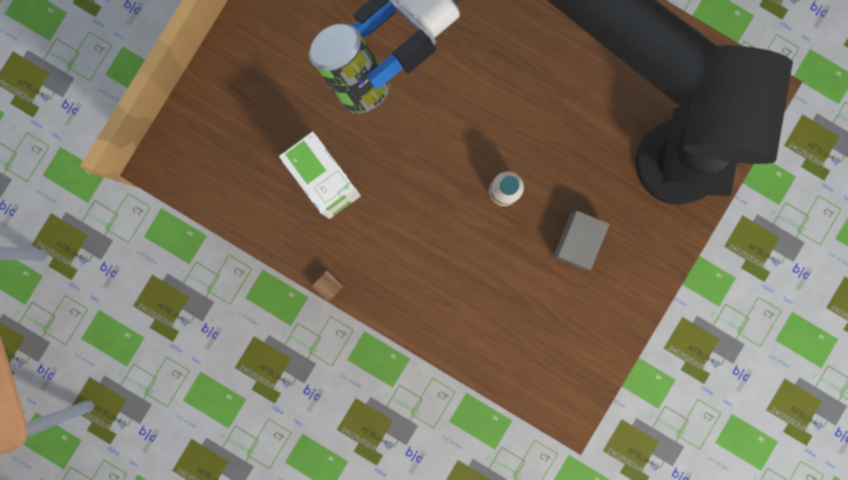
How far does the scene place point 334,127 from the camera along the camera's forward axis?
1782 mm

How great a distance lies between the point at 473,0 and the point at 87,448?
4.829 feet

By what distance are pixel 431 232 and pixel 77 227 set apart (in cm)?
115.1

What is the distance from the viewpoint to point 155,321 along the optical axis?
2548mm

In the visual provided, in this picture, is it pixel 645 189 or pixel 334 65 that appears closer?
pixel 334 65

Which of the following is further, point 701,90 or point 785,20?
point 785,20

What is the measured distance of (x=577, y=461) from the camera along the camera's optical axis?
2.541 m

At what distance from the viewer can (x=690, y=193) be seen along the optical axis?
1746mm

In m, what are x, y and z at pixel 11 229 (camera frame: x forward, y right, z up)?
(2.554, -0.995, 0.025)

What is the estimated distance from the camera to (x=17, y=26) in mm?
2571

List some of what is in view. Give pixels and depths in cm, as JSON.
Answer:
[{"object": "bottle", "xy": [506, 188], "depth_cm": 166.3}, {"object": "block", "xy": [581, 240], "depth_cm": 170.8}]

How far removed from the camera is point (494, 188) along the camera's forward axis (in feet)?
5.556

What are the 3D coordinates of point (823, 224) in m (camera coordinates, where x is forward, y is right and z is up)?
(2.564, 0.967, 0.038)

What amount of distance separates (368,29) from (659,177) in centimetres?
57.8

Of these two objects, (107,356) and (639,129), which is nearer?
(639,129)

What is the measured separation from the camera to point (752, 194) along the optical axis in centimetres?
256.5

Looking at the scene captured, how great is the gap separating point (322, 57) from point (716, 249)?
1470 millimetres

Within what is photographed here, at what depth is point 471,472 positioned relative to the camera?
253.9cm
